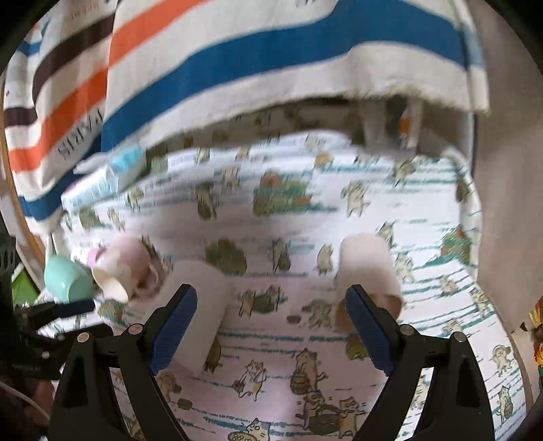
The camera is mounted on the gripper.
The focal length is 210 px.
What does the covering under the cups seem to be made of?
fabric

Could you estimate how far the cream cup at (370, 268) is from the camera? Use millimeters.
192

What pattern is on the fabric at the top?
wide colored stripes

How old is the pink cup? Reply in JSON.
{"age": null, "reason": "can't tell from the photo"}

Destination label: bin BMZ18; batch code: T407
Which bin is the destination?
The destination is bin BMZ18.

